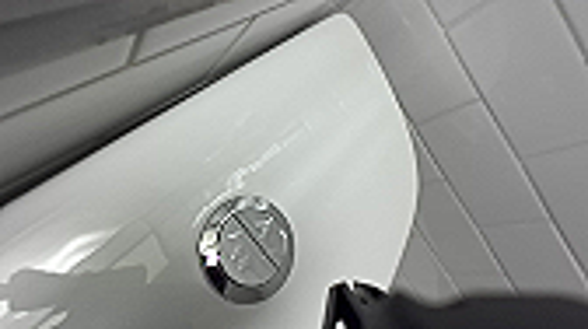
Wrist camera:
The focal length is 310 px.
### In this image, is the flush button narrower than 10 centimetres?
Yes.

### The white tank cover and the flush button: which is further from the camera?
The white tank cover.

